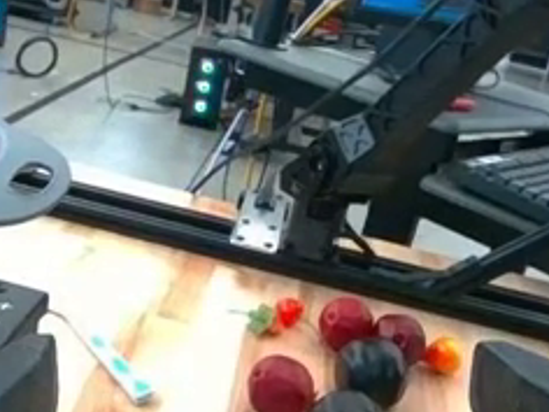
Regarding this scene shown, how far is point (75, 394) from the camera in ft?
1.66

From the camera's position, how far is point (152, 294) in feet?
2.10

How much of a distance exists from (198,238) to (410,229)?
0.35 meters

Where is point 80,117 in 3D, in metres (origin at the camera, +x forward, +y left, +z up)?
(3.359, 0.883, 0.399)

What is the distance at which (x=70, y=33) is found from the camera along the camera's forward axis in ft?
14.62

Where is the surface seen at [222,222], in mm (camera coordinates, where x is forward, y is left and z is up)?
(780, 56, -17)

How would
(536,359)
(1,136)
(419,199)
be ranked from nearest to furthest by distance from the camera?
1. (536,359)
2. (1,136)
3. (419,199)

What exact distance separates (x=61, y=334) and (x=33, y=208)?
0.33 m

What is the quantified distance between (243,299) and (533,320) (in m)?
0.29

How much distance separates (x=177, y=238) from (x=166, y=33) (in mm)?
4126

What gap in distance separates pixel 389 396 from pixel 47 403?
1.660 ft

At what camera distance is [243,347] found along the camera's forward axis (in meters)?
0.60

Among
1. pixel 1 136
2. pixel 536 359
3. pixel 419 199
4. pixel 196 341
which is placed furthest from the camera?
pixel 419 199

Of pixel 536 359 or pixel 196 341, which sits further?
pixel 196 341

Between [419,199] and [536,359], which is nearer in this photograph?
[536,359]

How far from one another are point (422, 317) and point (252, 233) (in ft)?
0.60

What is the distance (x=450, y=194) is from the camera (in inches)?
37.89

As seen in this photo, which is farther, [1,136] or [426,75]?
[426,75]

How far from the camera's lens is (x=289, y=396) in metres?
0.53

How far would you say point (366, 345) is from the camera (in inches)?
22.99

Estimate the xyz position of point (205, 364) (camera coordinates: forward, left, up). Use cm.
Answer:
(57.3, 5.4, -12.2)

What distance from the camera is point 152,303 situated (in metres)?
0.63

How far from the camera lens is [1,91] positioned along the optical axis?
3362 mm
